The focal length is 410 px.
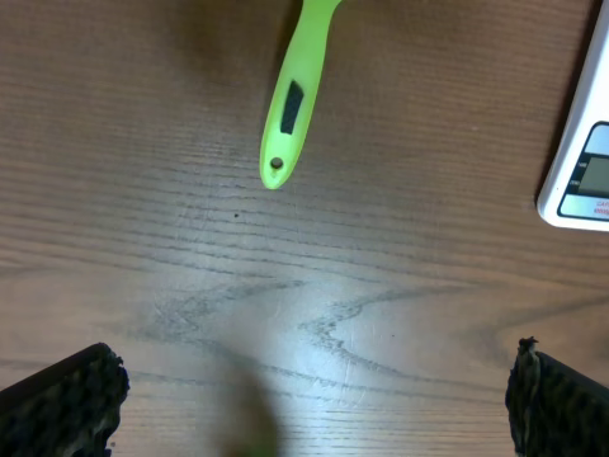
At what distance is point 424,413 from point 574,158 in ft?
0.634

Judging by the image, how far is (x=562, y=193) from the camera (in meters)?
0.223

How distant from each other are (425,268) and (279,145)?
0.117 meters

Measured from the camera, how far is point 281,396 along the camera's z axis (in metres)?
0.273

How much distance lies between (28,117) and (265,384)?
201 mm

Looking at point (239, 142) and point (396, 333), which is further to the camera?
point (396, 333)

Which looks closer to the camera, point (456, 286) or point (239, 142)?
point (239, 142)

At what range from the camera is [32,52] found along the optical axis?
7.81 inches

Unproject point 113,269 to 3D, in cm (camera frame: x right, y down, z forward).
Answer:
(-10.7, 2.3, 23.6)

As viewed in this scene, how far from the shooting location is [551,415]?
8.1cm

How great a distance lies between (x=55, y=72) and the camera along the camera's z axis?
202 millimetres

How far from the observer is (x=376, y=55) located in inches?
8.23

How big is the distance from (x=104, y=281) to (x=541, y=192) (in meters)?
0.260

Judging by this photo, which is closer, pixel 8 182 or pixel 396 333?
pixel 8 182

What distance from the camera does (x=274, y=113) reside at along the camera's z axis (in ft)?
0.670

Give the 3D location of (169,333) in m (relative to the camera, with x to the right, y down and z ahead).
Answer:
(-0.081, 0.063, 0.252)

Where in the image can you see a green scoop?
[297,88]

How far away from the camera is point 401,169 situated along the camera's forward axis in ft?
0.752
